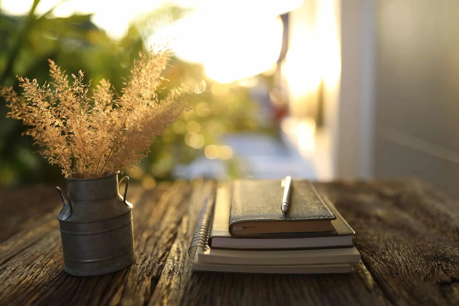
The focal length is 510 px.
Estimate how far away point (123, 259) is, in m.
0.485
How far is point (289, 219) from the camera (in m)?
0.462
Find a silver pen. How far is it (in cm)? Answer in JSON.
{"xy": [286, 193], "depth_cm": 52.1}
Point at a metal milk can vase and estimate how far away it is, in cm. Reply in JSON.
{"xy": [96, 225], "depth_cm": 46.0}
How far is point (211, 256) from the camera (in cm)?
46.6
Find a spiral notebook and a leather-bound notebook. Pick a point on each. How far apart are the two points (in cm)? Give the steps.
Spiral notebook: at (266, 247), depth ≈ 47.0 cm
Leather-bound notebook: at (273, 241), depth ≈ 46.9 cm
Offset across the image ≈ 0.8 cm
Depth offset = 47.0 - 46.9 = 0.1 cm
Straight-line distance = sqrt(offset across the image^2 + depth offset^2) = sqrt(0.8^2 + 0.1^2) = 0.8 cm
